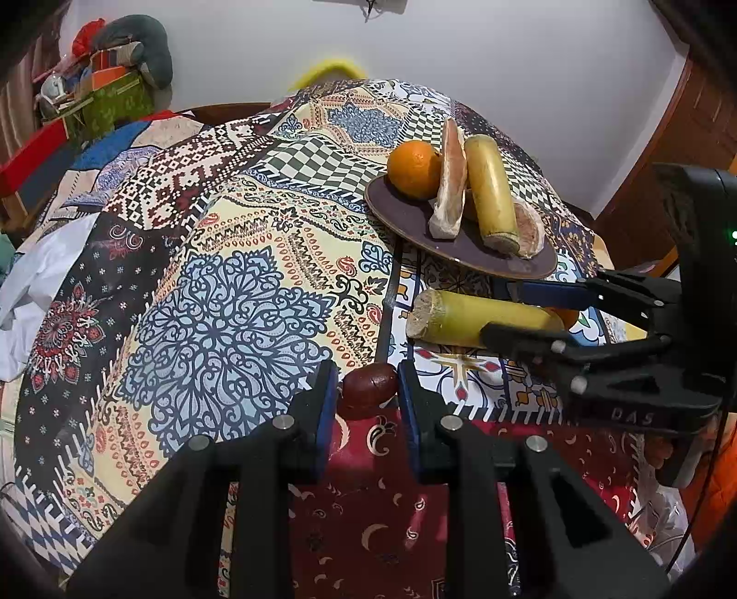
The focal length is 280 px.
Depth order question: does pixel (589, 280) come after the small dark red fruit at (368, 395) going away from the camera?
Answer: yes
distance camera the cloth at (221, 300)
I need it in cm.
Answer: It's 14.4 centimetres away.
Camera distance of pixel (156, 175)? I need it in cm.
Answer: 21.1 centimetres from the camera.
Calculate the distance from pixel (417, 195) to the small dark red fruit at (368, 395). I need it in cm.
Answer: Estimated: 21.1 centimetres.
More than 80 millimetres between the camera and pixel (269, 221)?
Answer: yes
